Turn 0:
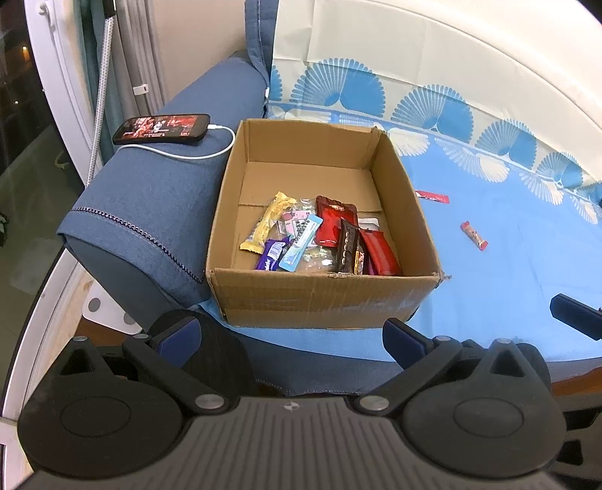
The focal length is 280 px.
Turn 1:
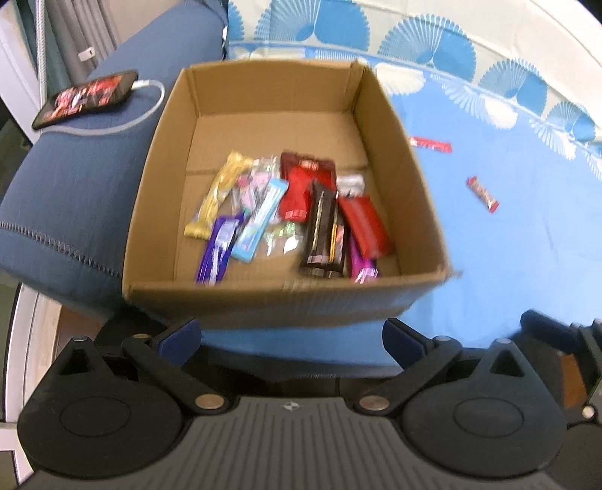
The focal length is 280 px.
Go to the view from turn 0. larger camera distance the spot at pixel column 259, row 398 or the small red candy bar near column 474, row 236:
The small red candy bar near column 474, row 236
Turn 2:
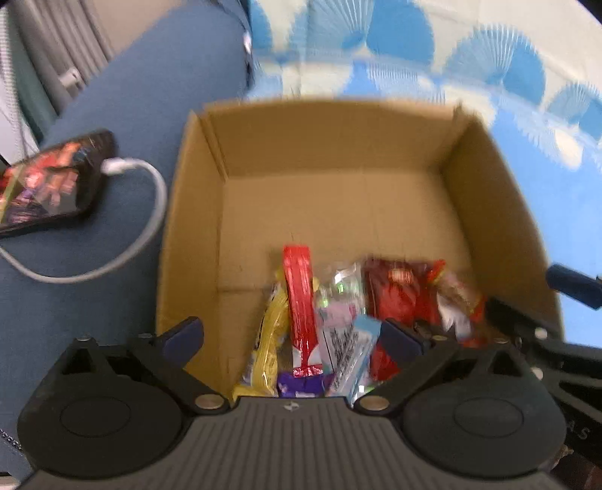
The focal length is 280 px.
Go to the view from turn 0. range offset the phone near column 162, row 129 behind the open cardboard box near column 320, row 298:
51 millimetres
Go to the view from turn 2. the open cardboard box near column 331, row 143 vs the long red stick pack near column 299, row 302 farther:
The open cardboard box
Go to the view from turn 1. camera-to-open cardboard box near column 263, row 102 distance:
403 millimetres
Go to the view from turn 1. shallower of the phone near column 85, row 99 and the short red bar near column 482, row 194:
The phone
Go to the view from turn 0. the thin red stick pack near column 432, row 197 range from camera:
575 millimetres
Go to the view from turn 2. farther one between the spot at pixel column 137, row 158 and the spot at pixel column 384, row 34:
The spot at pixel column 384, row 34
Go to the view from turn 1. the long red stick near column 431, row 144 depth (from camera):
446 millimetres
